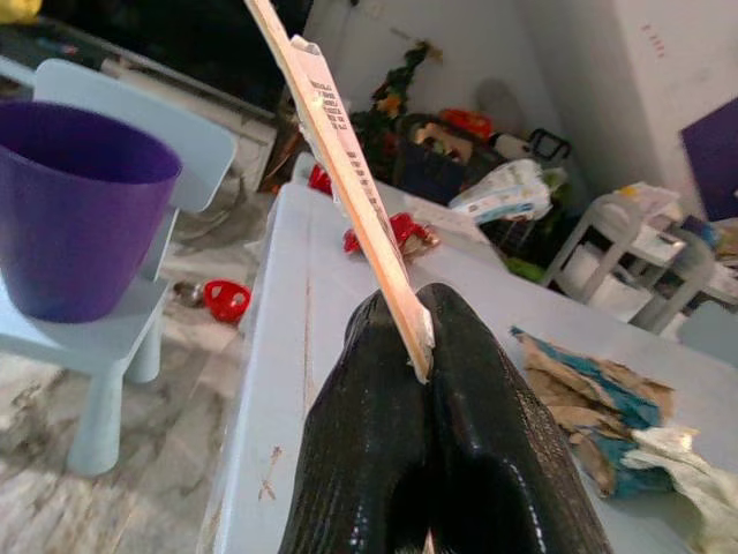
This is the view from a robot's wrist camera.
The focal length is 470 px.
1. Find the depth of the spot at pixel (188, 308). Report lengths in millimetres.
About 1340 millimetres
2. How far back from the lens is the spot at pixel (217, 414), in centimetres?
About 107.3 centimetres
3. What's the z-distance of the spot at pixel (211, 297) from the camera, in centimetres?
About 137.4 centimetres
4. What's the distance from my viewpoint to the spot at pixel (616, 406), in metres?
About 0.333 metres
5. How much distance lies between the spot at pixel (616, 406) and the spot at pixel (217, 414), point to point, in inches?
About 37.0 inches
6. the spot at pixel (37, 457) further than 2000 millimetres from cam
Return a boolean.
False
